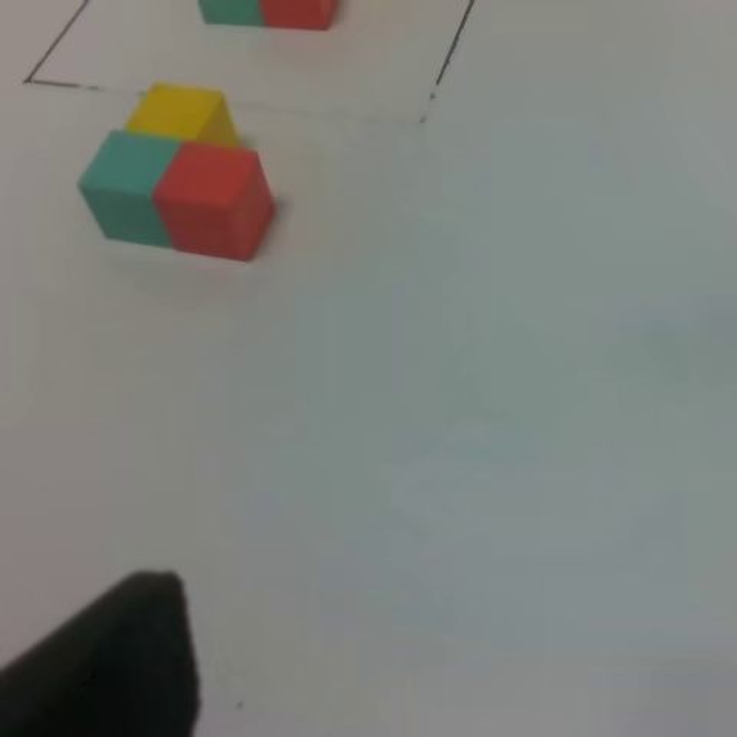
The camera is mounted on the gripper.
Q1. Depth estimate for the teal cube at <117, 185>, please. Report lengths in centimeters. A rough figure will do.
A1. Approximately 43 cm.

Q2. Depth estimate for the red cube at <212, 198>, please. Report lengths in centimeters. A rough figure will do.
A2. Approximately 43 cm.

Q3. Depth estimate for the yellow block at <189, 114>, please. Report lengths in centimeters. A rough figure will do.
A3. Approximately 47 cm.

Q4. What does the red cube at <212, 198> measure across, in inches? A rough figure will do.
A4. 2 in wide.

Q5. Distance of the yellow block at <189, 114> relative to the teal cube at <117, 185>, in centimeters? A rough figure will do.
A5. Around 6 cm, point to point.

